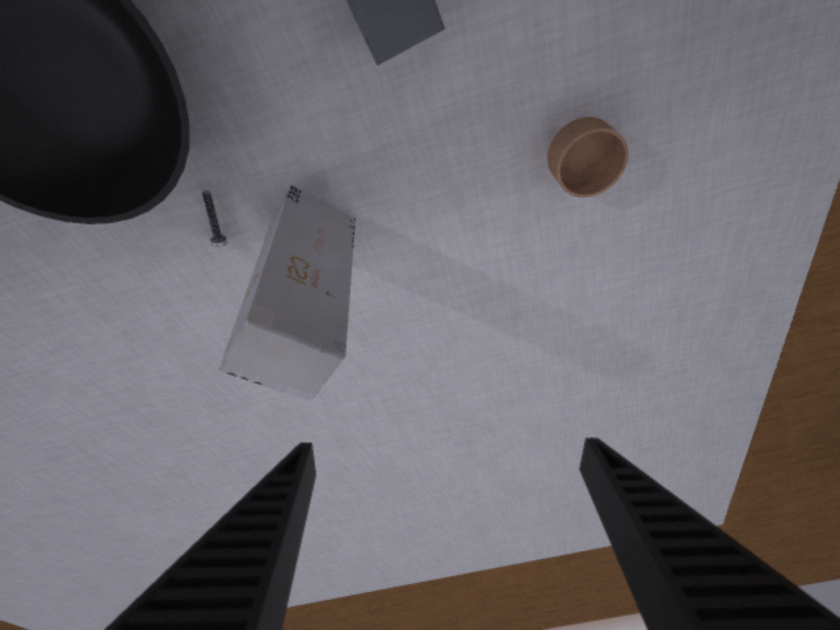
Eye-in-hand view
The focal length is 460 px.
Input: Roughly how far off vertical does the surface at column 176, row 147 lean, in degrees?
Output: 30°
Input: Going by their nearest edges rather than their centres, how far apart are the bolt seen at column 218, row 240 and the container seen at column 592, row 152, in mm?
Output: 159 millimeters
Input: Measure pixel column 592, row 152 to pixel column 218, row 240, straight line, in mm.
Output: 186 millimeters
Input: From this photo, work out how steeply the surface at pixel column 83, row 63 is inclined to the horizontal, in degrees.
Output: 0°
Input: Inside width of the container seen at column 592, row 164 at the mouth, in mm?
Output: 29 millimeters
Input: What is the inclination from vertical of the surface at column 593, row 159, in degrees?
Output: 90°
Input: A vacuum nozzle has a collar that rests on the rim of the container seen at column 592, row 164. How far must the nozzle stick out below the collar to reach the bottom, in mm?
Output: 12 millimeters
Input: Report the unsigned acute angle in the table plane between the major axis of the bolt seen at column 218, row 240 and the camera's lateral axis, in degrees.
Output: 87°
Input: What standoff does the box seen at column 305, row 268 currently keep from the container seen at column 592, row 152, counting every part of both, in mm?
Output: 97 millimeters
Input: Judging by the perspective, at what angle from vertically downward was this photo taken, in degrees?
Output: 41°
